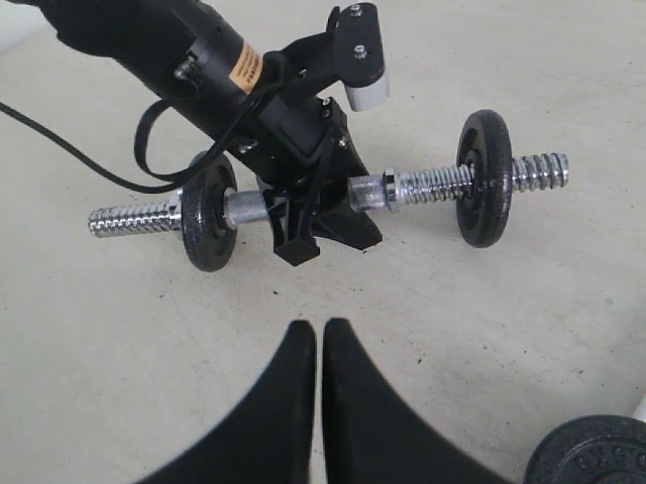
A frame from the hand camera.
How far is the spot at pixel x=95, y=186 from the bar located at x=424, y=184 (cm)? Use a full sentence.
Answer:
The 3D distance between the spot at pixel x=95, y=186 and the bar located at x=424, y=184 comes to 36.4 cm.
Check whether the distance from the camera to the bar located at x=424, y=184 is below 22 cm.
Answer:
No.
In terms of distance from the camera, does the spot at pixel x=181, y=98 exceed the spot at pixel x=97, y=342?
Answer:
No.
